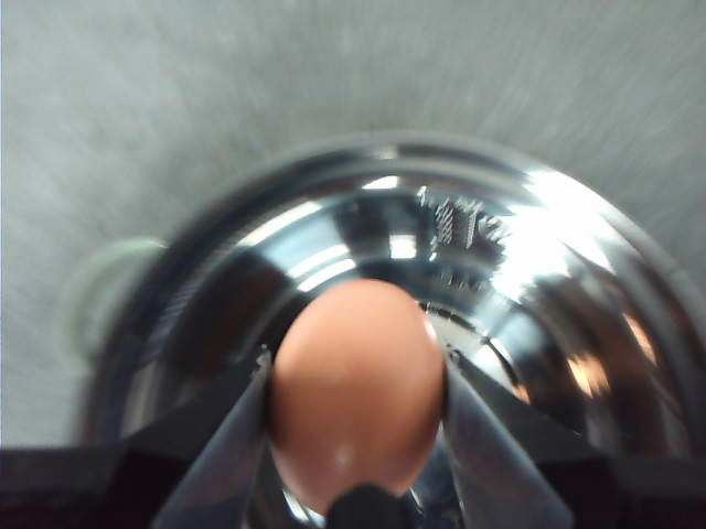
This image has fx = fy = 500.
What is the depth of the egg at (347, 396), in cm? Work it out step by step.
Physical span ≈ 4.1 cm
Opposite edges: (269, 396), (442, 396)
Span in pixels = 442 - 269 = 173 px
Depth = focal length × physical span / span in pixels = 500 × 4.1 / 173 = 11.8 cm
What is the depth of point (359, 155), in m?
0.203
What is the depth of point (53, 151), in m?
0.410
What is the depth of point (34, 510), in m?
0.053
